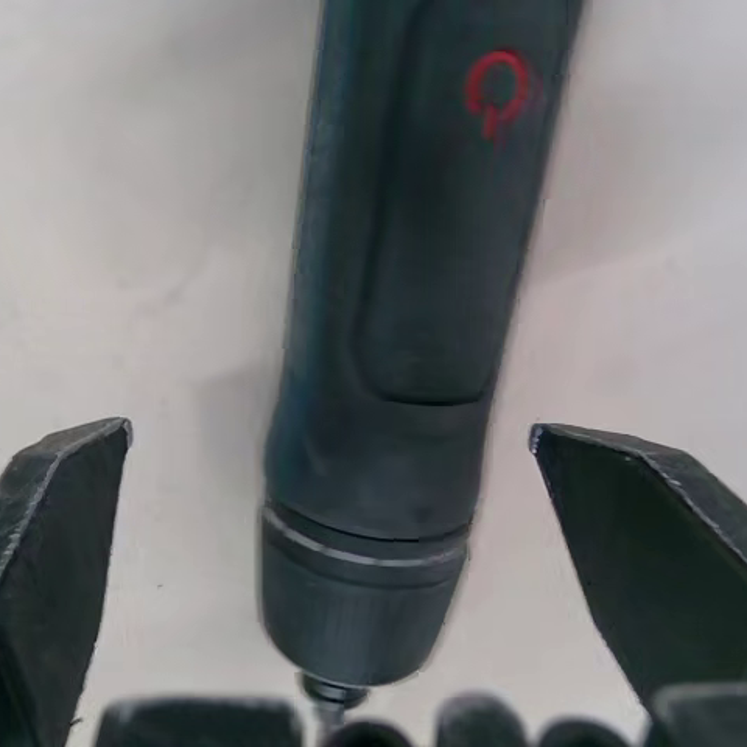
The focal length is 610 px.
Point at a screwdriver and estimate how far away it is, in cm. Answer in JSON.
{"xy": [438, 92], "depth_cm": 7.7}
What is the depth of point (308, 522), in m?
0.098
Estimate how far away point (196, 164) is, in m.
0.107
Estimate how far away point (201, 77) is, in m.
0.102
